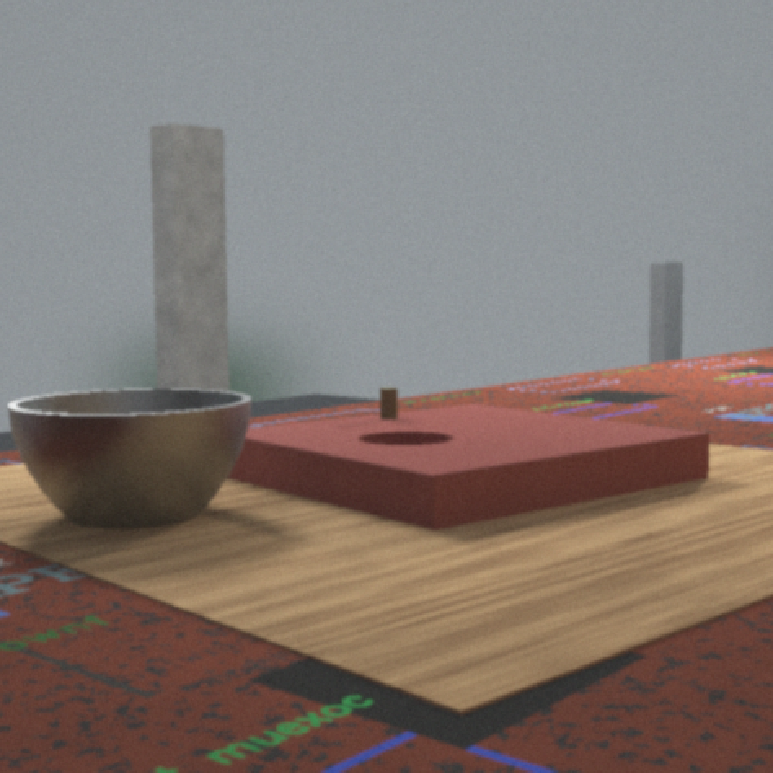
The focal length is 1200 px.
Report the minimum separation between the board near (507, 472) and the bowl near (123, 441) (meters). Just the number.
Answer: 0.027
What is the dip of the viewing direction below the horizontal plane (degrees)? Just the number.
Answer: 6
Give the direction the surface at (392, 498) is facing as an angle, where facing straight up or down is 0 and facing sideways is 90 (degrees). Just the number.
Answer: 90
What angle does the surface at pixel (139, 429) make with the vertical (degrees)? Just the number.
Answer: 6
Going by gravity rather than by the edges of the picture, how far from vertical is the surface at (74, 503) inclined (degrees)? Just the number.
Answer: 35
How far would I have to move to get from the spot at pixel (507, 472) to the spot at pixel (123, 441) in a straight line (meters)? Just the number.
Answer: 0.139
